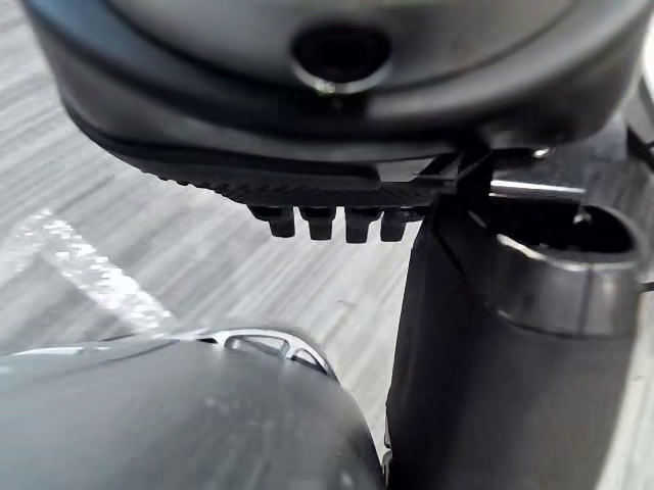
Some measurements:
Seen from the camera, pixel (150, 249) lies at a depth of 54.5 centimetres.
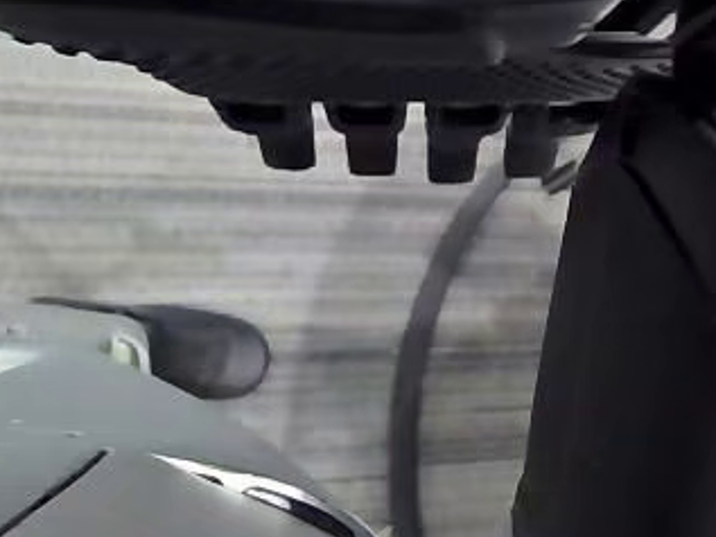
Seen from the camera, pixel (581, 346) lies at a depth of 6.7 centimetres.
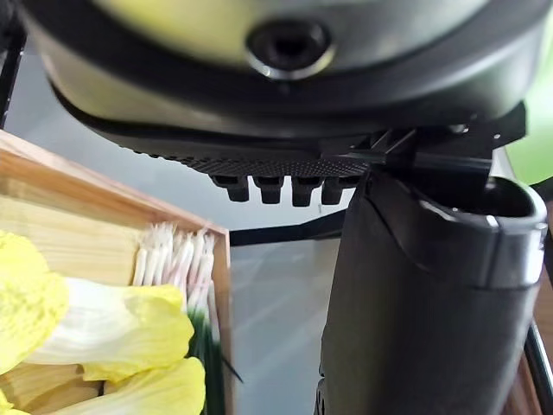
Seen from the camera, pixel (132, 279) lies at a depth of 33.3 centimetres.
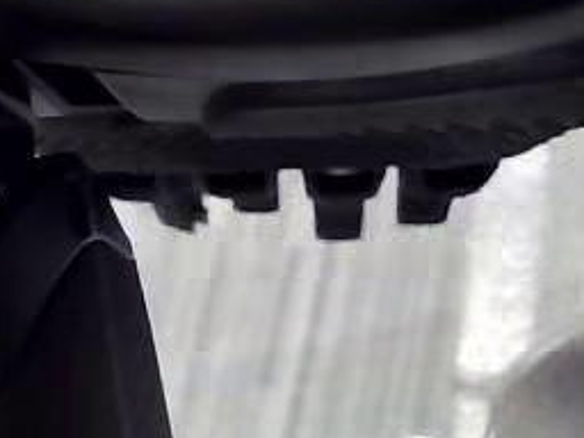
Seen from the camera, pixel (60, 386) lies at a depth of 5.9 centimetres.
